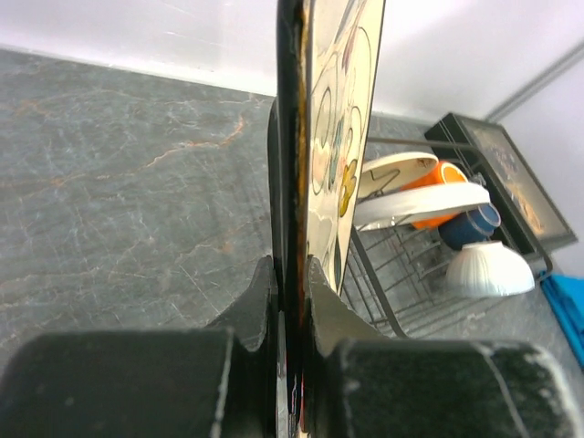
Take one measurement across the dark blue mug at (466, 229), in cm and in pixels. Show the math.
True span ≈ 9.4 cm
Edges: (442, 238), (499, 217)
Span in pixels = √((499 − 442)² + (238 − 217)²) = 61 px
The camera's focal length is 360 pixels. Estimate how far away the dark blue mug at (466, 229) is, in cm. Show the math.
Distance = focal length × true span / span in pixels = 360 × 9.4 / 61 = 55.5 cm
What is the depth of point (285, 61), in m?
0.07
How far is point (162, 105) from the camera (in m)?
0.47
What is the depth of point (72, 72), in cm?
42.3
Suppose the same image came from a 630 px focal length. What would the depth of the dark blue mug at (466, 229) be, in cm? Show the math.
Distance = focal length × true span / span in pixels = 630 × 9.4 / 61 = 97.1 cm
